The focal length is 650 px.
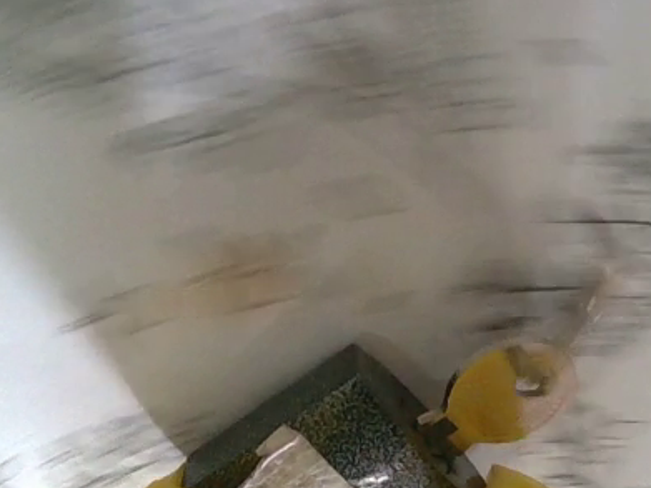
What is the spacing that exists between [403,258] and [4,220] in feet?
0.152

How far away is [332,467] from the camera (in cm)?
8.2

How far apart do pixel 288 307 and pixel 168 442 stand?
0.026 metres

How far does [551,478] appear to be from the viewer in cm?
9.8

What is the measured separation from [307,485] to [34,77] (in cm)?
5.8

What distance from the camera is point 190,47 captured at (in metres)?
0.067

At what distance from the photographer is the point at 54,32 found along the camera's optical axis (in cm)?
6.5

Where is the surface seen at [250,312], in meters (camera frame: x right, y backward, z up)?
(-0.009, -0.081, -0.008)

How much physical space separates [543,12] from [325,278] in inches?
1.52

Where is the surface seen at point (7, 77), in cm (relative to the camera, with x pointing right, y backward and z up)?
(-3.2, -6.7, 1.7)

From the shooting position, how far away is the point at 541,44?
0.231 feet

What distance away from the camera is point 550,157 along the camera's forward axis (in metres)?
0.076

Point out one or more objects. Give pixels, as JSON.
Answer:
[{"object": "ring", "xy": [505, 390]}]

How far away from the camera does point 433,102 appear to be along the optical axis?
7.2cm

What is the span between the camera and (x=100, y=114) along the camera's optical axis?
0.069 metres
